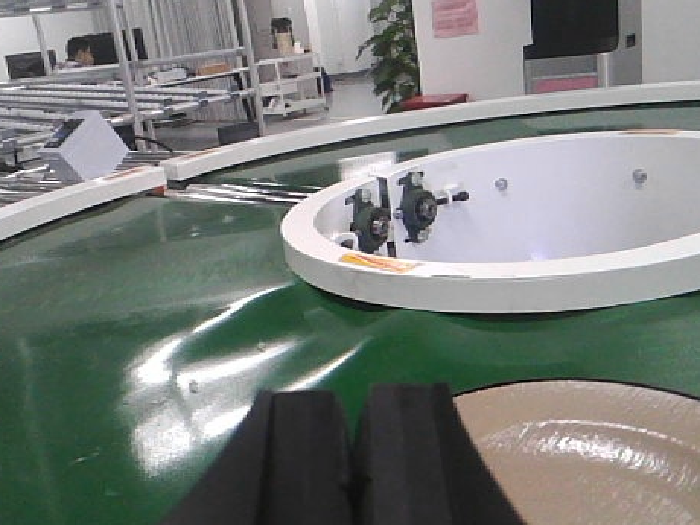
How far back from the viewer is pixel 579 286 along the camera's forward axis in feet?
1.928

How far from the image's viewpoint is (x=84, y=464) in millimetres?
479

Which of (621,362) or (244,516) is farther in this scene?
(621,362)

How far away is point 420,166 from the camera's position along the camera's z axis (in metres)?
1.066

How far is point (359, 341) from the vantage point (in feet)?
1.972

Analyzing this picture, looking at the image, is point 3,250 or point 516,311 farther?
point 3,250

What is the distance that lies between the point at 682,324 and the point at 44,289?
65.5 cm

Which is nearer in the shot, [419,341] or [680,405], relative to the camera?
[680,405]

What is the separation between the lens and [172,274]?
2.745 feet

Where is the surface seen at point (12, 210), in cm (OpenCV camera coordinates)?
(-50.0, -7.7, 112.1)

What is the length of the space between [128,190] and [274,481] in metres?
1.241

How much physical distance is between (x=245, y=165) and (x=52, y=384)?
33.96 inches

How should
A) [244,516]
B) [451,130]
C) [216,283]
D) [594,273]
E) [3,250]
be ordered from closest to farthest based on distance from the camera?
[244,516], [594,273], [216,283], [3,250], [451,130]

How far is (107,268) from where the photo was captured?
35.10 inches

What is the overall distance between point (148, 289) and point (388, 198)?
37.1 cm

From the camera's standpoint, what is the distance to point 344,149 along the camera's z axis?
144.6 centimetres

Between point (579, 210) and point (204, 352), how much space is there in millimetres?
677

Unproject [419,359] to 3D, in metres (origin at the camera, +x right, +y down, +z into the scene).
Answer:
(0.051, 0.072, 0.556)

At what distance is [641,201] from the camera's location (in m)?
1.057

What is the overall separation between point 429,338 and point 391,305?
0.067 meters

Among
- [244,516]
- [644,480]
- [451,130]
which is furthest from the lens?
[451,130]

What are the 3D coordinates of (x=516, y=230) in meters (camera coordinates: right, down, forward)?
(0.247, -0.047, 1.120)

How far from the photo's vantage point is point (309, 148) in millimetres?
1491
